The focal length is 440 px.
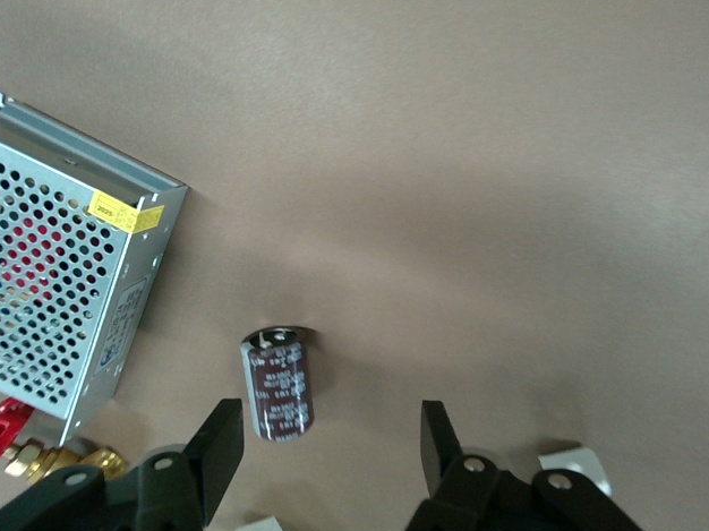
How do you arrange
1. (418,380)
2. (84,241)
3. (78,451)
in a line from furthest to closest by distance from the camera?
(78,451), (418,380), (84,241)

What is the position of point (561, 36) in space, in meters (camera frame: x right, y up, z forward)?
(0.082, 0.091, 0.173)

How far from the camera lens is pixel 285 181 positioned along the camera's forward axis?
198mm

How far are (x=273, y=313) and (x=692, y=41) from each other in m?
0.209

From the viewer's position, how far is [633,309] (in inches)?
7.84

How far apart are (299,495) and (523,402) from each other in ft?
0.437

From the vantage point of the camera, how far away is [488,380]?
8.47 inches

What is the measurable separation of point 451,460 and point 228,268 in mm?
138

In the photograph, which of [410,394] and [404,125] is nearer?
[404,125]

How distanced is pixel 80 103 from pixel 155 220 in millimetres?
67

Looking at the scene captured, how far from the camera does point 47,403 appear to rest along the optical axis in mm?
196

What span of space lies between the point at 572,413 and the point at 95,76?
27.3 centimetres

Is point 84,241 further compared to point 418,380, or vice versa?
point 418,380

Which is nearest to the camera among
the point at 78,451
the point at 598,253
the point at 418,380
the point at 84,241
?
the point at 84,241

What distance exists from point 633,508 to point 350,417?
0.516 feet

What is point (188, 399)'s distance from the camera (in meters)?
0.234

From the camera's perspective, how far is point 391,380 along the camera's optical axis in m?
0.220

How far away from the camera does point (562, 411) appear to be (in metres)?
0.216

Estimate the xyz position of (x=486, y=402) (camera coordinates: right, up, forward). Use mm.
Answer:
(66, -69, 218)

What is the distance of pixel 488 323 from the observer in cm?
20.7

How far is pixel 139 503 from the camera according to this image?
0.091 meters

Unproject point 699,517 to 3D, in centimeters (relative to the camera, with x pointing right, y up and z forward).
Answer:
(17.9, -13.1, 22.5)

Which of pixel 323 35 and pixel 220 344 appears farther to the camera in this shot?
pixel 220 344
